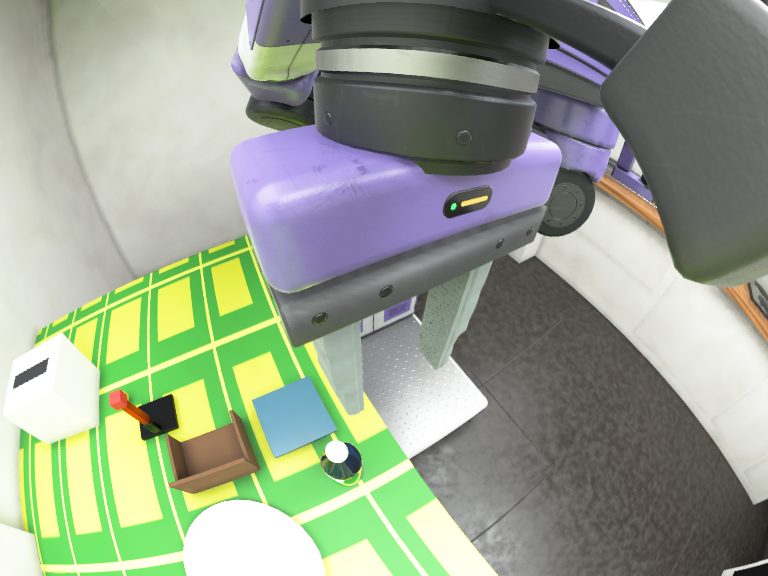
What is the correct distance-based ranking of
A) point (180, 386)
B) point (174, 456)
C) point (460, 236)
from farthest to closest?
point (180, 386)
point (174, 456)
point (460, 236)

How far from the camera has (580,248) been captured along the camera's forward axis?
1819mm

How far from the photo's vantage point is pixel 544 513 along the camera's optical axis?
0.93 m

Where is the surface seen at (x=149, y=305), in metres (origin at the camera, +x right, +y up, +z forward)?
(-0.743, -0.055, 0.725)

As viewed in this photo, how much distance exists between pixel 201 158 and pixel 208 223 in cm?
53.8

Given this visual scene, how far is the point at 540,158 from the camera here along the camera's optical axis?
0.08 m

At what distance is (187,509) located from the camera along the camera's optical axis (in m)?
0.37

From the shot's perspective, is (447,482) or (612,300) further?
(612,300)

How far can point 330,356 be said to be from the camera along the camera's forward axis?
0.11 meters

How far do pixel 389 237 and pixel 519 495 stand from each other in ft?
4.84

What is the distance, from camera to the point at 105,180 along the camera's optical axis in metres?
1.28

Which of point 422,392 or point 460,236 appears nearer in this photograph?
point 460,236

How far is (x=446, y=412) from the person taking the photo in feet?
3.73

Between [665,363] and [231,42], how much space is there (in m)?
3.63

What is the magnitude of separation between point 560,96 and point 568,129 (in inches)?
1.62

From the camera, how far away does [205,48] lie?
1166 mm

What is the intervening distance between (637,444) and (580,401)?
0.51m

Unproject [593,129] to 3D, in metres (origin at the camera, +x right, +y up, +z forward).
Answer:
(0.246, 0.186, 0.249)

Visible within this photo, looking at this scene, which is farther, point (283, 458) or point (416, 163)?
point (283, 458)

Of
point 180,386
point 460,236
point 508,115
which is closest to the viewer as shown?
point 508,115

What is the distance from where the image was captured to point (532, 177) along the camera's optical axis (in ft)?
0.28

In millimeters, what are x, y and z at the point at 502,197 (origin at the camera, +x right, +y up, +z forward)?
(37, 28, 84)

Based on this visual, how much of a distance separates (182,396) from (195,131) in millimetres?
1814
